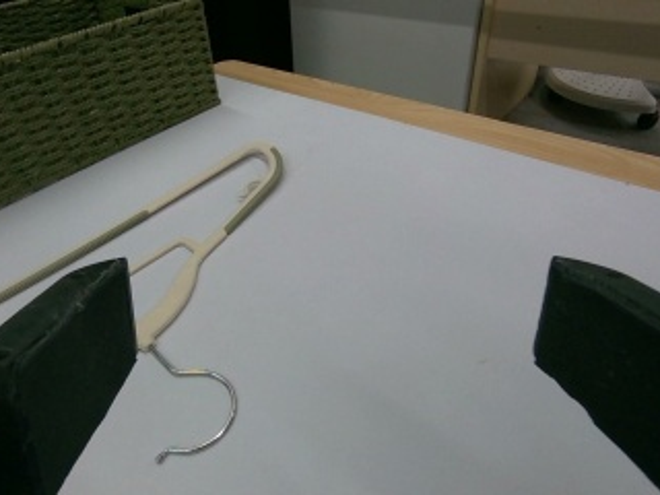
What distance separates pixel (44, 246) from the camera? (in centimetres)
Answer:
34.6 cm
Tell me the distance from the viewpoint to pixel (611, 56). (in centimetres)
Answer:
124.5 cm
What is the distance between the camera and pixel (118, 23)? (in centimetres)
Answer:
41.3 cm
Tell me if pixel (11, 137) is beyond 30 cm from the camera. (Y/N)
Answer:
Y
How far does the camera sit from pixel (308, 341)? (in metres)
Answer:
0.265 m
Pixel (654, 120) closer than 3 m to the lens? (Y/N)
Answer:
Y
